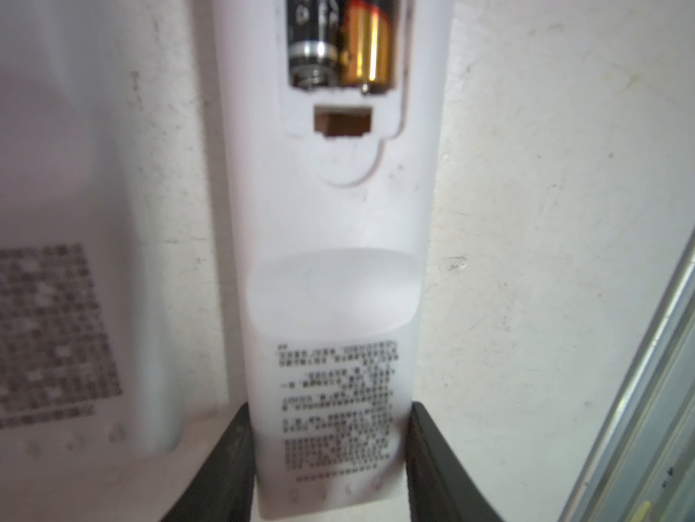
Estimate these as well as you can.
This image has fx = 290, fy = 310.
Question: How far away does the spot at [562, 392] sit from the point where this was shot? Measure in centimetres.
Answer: 13.2 cm

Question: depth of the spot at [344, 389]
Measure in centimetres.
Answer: 7.6 cm

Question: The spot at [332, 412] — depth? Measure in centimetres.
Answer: 7.8 cm

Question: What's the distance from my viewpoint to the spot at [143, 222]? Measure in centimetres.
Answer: 7.0 cm

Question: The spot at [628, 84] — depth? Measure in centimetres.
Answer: 9.5 cm

